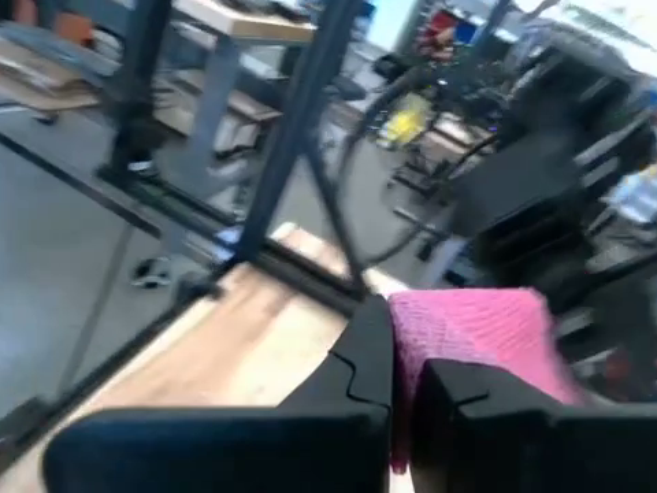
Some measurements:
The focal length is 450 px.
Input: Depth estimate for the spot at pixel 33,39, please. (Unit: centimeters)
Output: Roughly 187.6cm.
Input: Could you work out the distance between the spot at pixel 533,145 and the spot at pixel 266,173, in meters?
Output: Roughly 0.471m.
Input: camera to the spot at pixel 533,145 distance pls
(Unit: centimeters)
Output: Roughly 20.1cm.
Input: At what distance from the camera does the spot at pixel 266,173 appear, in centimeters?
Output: Roughly 63.2cm.
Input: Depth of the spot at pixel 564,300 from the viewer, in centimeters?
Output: Roughly 20.6cm.
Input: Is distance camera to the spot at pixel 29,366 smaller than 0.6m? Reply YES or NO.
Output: NO.
